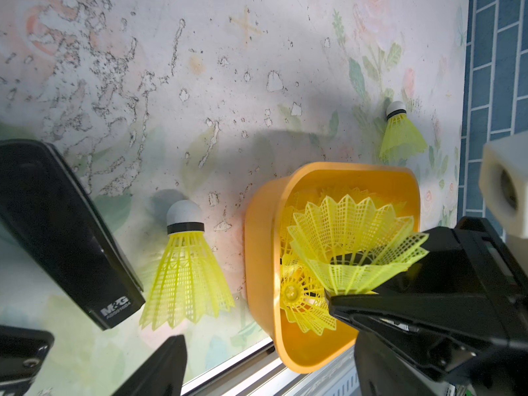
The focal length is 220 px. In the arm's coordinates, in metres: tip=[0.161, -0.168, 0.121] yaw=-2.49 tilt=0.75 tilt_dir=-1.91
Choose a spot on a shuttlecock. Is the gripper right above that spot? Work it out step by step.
Shuttlecock: pixel (186, 271)
Going straight down, the gripper lands at: (202, 280)
Offset right in the picture ≈ -0.010 m
Offset up in the picture ≈ 0.007 m
Picture right, in the arm's axes = (cos(yaw), sin(yaw)) = (cos(-2.49), sin(-2.49)) = (-0.795, -0.606)
Picture up, in the arm's axes = (-sin(yaw), cos(yaw)) = (0.606, -0.795)
Move = offset right * picture right + offset up * picture up = -0.010 * (-0.795, -0.606) + 0.007 * (0.606, -0.795) = (0.012, 0.000) m
Goal = tip + move = (0.161, -0.168) + (0.012, 0.000) = (0.173, -0.168) m
Length of the move = sqrt(0.012^2 + 0.000^2) = 0.012 m
Lined up (within 0.02 m)? 0.012 < 0.02, so yes
